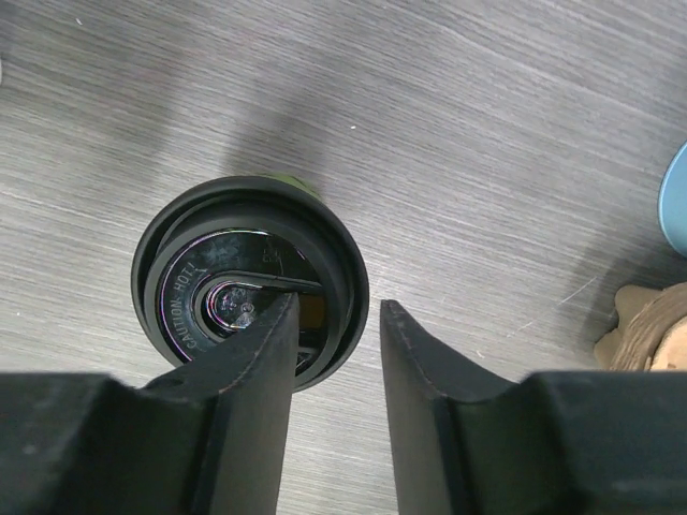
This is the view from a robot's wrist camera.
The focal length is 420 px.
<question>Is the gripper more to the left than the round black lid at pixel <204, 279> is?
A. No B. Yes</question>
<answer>A</answer>
